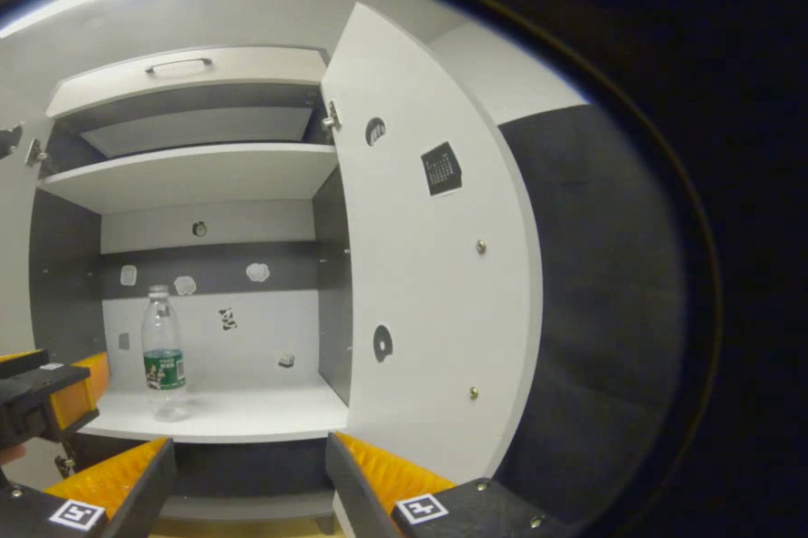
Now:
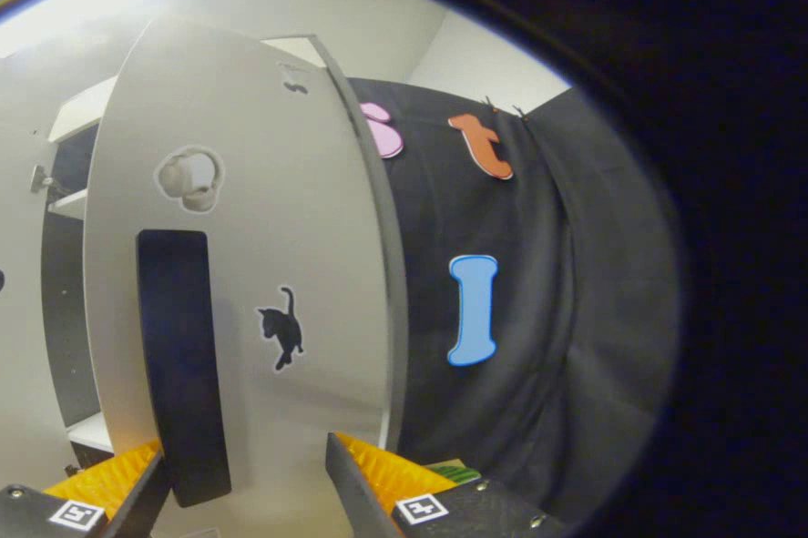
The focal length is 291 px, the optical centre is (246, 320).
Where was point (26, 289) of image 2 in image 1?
[16, 266]
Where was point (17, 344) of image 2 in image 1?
[7, 326]
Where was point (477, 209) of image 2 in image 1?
hidden
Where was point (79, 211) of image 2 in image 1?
[75, 188]
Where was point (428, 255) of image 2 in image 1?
hidden
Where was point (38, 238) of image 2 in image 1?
[29, 212]
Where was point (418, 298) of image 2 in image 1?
hidden
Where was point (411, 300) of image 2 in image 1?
hidden
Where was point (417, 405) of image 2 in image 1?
hidden
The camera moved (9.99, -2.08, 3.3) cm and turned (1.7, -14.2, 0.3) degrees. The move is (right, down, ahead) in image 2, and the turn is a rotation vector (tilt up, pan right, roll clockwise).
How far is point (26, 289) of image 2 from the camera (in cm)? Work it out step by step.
Same point in image 1: (16, 266)
Lens distortion: too large to triangulate
Estimated depth ≈ 36.3 cm
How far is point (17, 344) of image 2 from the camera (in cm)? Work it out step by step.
Same point in image 1: (7, 326)
Lens distortion: too large to triangulate
Estimated depth ≈ 33.8 cm
